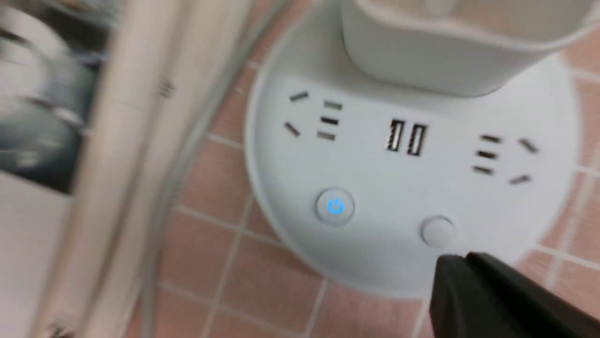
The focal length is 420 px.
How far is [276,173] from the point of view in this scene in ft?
0.571

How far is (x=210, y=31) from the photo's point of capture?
19.6 cm

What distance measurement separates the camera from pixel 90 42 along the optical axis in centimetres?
16.9

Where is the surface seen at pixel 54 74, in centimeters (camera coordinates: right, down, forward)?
(-10.2, -4.1, 17.2)

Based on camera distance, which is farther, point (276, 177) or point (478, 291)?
point (276, 177)

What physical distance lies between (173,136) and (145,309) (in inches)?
3.33

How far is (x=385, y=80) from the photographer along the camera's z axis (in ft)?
0.546

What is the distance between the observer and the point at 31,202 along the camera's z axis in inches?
6.99

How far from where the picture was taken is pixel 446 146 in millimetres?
166

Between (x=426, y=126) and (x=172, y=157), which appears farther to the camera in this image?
(x=172, y=157)

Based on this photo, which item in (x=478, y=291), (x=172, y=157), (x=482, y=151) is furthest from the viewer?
(x=172, y=157)

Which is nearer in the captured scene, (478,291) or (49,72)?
(478,291)

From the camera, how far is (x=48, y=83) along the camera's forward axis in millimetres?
173

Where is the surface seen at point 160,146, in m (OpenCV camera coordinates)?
(-0.070, -0.014, 0.201)

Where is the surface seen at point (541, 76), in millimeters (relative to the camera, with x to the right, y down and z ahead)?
(88, -38, 161)

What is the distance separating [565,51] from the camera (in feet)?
0.615

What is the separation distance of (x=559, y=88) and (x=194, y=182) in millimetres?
161

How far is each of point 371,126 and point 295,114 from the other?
3.1cm

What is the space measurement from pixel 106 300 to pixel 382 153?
14.8 centimetres

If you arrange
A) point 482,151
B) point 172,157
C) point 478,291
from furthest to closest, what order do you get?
point 172,157 → point 482,151 → point 478,291

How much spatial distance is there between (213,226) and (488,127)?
5.11 inches

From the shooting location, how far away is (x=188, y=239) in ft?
0.682

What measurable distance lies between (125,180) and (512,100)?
16.4 centimetres
